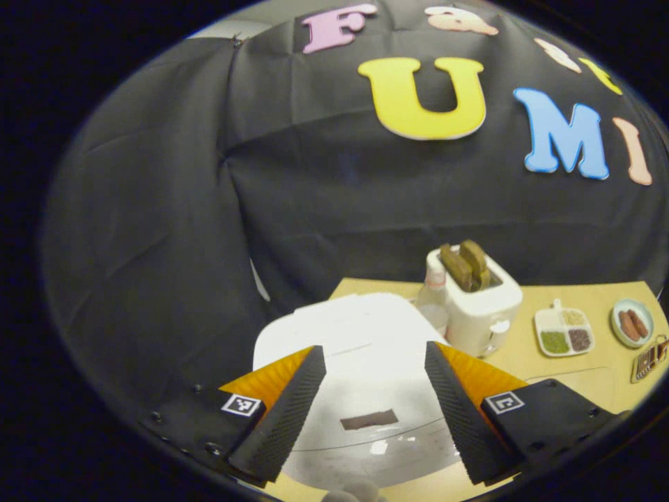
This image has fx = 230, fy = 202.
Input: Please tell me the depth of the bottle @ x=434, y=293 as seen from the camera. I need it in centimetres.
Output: 34.2 cm
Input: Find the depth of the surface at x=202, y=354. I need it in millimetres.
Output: 602 mm
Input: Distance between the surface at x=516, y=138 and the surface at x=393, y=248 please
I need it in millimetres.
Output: 543 mm
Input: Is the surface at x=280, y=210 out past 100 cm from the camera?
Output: no
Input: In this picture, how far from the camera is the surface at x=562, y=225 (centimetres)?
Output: 41.3 cm
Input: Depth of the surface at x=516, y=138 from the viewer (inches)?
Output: 14.6 in
